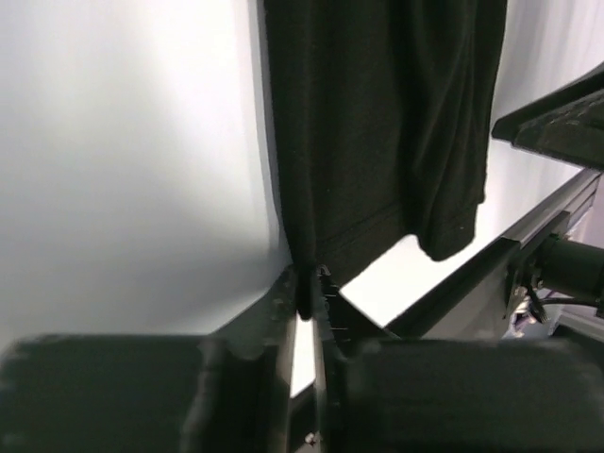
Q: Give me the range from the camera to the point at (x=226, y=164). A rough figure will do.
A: Roughly 0.12 meters.
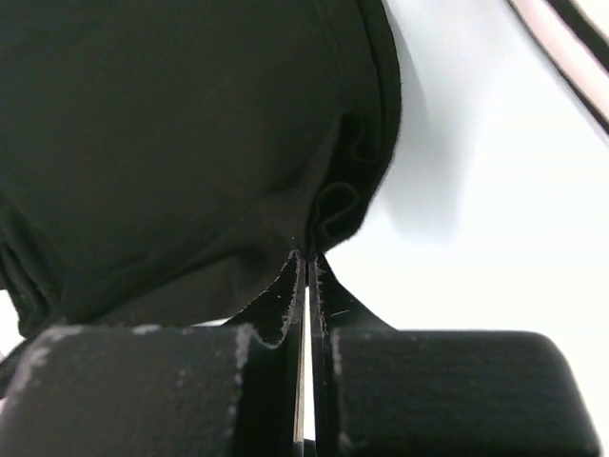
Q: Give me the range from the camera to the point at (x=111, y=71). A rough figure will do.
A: Roughly 0.24 meters.
